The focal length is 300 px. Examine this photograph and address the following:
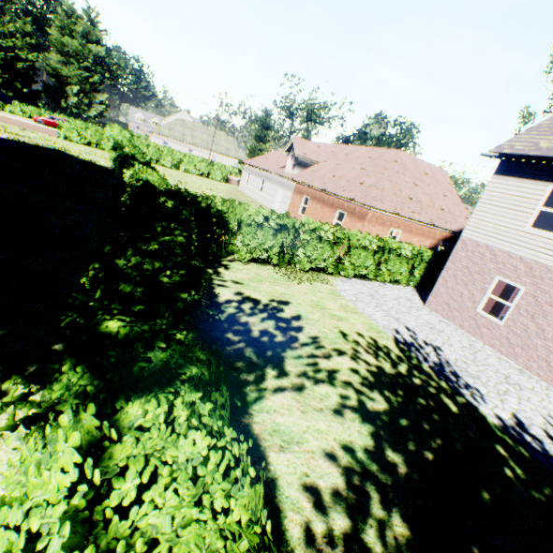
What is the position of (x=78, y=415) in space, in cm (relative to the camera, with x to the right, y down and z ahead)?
(-115, 81, 172)

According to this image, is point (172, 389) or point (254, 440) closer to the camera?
point (172, 389)

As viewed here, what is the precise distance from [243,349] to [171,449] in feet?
16.3

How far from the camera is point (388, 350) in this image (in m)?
8.94

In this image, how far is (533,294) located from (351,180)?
13916mm

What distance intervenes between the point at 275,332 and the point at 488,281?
950 cm

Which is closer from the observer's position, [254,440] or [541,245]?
[254,440]

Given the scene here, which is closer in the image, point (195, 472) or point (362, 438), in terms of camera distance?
point (195, 472)

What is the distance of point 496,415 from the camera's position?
7416 millimetres

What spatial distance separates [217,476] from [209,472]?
0.08 metres

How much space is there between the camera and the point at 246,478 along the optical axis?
6.08 ft

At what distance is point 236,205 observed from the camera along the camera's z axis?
11.2 m

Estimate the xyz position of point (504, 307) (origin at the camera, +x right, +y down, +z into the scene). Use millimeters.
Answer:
(11917, 1624, 16058)

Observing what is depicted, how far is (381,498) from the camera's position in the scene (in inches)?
174

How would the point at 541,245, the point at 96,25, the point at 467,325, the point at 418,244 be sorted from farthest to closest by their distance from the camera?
the point at 96,25 → the point at 418,244 → the point at 467,325 → the point at 541,245

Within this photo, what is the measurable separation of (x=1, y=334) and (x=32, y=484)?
198 inches

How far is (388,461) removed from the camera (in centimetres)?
508

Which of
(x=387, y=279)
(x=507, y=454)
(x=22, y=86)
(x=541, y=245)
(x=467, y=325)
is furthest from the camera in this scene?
(x=22, y=86)

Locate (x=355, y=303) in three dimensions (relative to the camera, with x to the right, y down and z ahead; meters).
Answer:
(3.08, 1.03, 11.85)

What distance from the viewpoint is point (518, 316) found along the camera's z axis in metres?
11.1

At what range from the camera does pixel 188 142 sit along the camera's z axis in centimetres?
6059

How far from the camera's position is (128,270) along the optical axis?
155 inches

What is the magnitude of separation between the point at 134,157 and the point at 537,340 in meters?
18.3
